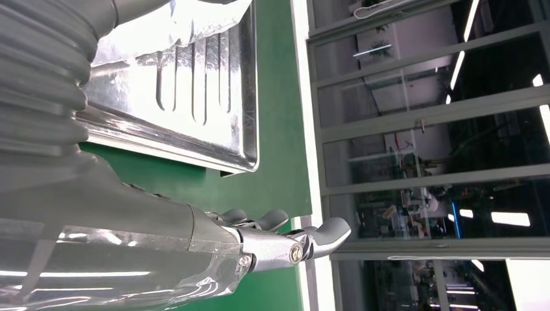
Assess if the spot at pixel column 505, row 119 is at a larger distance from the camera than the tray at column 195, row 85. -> yes
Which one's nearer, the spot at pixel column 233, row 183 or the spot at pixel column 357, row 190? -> spot at pixel column 233, row 183
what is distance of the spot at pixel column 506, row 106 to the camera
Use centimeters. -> 234
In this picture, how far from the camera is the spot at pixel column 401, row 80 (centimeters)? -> 287
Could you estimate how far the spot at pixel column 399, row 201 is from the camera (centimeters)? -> 275
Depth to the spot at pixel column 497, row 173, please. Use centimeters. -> 236
